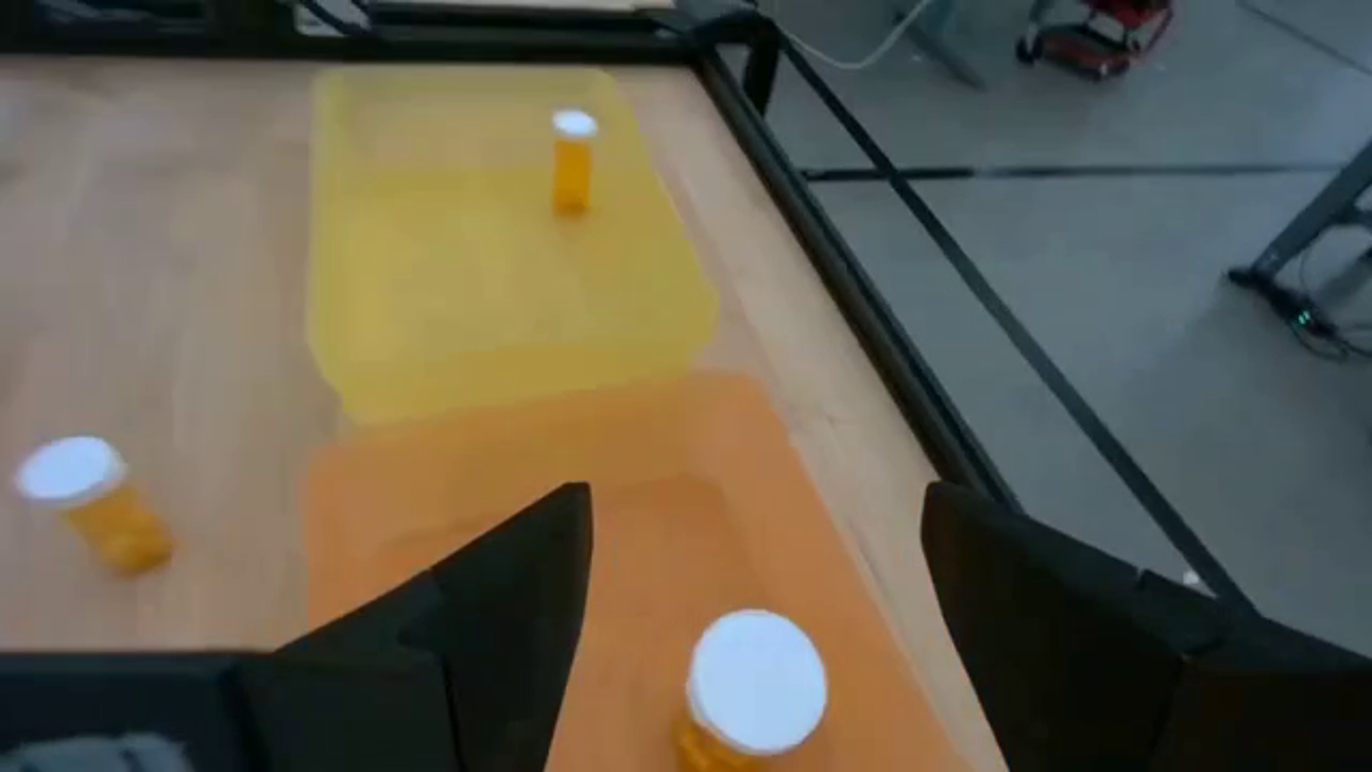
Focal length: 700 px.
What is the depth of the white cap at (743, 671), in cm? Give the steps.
Real size ≈ 4.3 cm
Opposite edges: (703, 638), (812, 728)
Size in pixels = √((812 − 703)² + (728 − 638)²) = 141 px
Distance from the camera = focal length × real size ÷ size in pixels = 700 × 4.3 ÷ 141 = 21.3 cm
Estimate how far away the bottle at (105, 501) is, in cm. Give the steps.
Real size ≈ 6.3 cm
Opposite edges: (37, 448), (170, 552)
Size in pixels = √((170 − 37)² + (552 − 448)²) = 169 px
Distance from the camera = focal length × real size ÷ size in pixels = 700 × 6.3 ÷ 169 = 26.1 cm
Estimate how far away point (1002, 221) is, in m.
2.159
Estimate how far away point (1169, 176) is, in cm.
255.4
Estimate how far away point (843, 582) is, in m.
0.322
